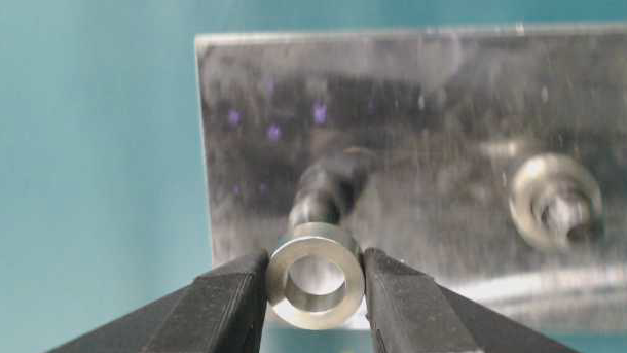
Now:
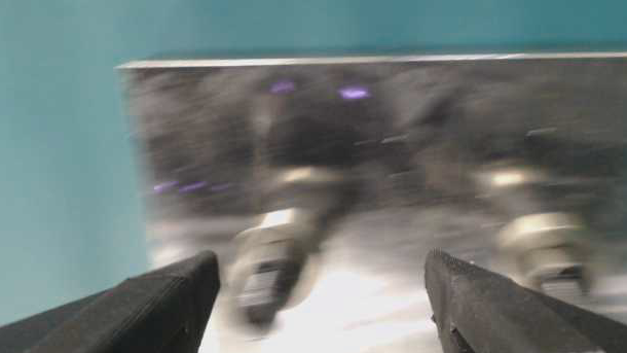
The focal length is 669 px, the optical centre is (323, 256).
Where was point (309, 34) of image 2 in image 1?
[347, 24]
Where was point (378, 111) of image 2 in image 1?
[407, 81]
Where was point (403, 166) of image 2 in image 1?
[428, 128]
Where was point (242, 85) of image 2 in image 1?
[292, 59]
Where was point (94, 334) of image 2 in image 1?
on the gripper
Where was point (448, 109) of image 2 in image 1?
[466, 78]
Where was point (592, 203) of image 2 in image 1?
[590, 159]
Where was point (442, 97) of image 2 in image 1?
[461, 68]
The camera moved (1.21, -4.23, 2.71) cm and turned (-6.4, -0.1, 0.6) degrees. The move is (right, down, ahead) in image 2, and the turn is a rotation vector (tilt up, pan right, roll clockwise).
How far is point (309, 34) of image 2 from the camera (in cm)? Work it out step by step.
In image 1: (347, 24)
Lens distortion: small
Corrected for the turn = (347, 24) rotated by (6.4, 0.1, -0.6) degrees = (346, -64)
Disparity in y = -64 - 34 = -98 px
Pixels from centre = -64 - 256 = -320 px
Depth = (focal length × move down - pixels from centre × move ahead) / disparity = (669 × (-4.23) - (-320) × 2.71) / (-98) = (-2829.87 - (-867.2)) / (-98) = -1962.67 / (-98) = 20.0 cm
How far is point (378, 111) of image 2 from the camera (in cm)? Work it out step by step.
In image 1: (407, 81)
Lens distortion: small
Corrected for the turn = (407, 81) rotated by (6.4, 0.1, -0.6) degrees = (409, -3)
Disparity in y = -3 - 111 = -114 px
Pixels from centre = -3 - 256 = -259 px
Depth = (focal length × move down - pixels from centre × move ahead) / disparity = (669 × (-4.23) - (-259) × 2.71) / (-114) = (-2829.87 - (-701.89)) / (-114) = -2127.98 / (-114) = 18.7 cm
